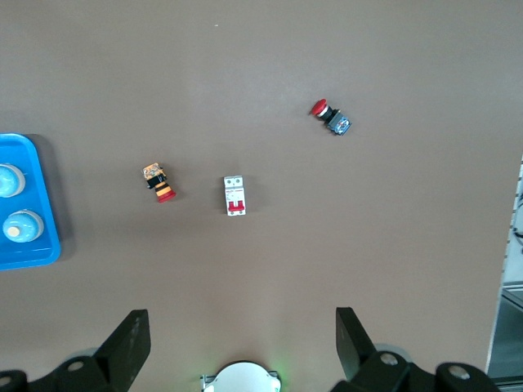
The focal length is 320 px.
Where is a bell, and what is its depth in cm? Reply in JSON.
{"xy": [20, 226], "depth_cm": 60.0}
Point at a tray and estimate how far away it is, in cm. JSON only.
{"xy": [44, 203], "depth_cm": 60.7}
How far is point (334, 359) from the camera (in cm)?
80.3
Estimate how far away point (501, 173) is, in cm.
73.2
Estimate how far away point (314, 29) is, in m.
0.616
